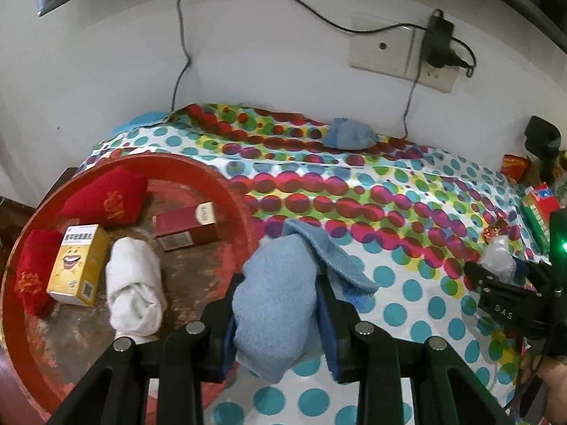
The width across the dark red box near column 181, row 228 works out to 3.8 centimetres.
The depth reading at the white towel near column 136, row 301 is 15.3 centimetres.
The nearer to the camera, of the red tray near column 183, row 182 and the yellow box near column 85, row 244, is the yellow box.
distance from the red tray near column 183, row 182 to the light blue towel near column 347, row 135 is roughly 23.0 centimetres
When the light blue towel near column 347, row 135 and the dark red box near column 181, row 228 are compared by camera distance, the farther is the light blue towel.
